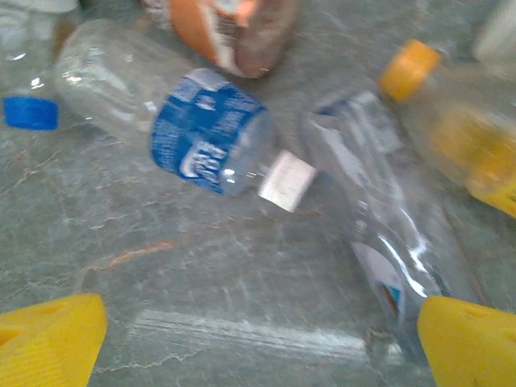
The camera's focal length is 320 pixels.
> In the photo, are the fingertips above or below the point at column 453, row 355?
In the photo, the fingertips are above the point at column 453, row 355.
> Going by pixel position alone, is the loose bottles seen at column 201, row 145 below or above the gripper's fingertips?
The loose bottles seen at column 201, row 145 appears above the gripper's fingertips in the image.
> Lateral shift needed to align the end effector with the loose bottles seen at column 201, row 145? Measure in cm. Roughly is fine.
3 cm to the left, more or less.
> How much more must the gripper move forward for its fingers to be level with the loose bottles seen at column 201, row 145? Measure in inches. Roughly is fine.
That'd be 3 in.
